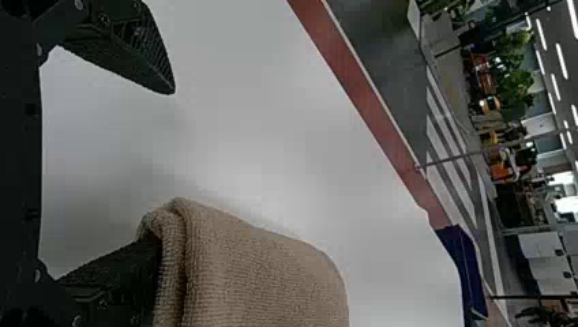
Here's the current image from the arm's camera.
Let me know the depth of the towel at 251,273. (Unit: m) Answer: Around 0.180 m.
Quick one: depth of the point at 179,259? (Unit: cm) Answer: Roughly 15.7 cm.
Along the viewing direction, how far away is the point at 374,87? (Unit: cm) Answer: Depth: 318.7 cm.
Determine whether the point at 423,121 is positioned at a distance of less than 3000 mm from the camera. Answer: nope
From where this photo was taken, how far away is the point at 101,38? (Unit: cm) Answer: Estimated at 12.5 cm.
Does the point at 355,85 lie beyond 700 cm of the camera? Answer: nope
